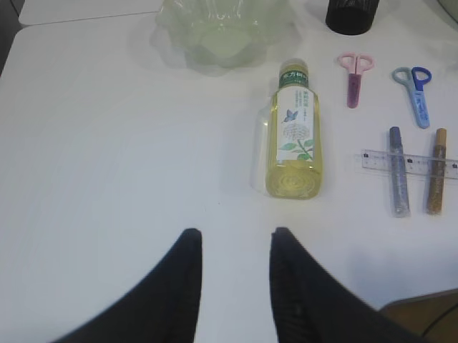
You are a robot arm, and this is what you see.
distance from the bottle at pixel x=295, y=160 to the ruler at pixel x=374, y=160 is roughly 13.1cm
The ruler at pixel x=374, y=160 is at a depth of 43.5cm.
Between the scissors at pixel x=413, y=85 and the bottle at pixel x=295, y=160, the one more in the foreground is the bottle.
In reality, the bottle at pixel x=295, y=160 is 5.6cm wide.
